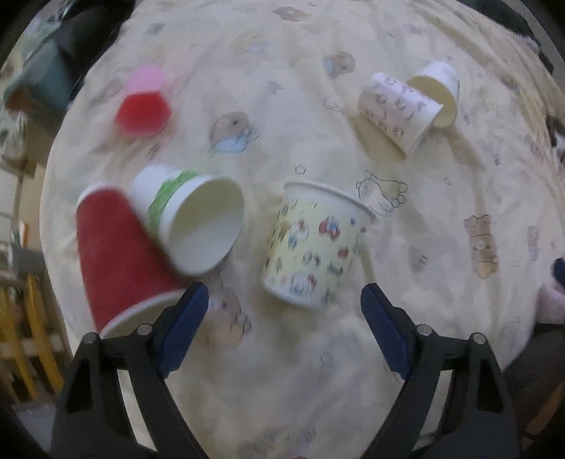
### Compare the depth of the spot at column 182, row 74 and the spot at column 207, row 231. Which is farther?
The spot at column 182, row 74 sits farther back.

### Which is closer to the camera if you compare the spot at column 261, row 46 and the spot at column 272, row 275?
Going with the spot at column 272, row 275.

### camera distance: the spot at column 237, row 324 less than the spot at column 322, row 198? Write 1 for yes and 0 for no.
0

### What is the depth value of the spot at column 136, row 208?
About 141 mm.

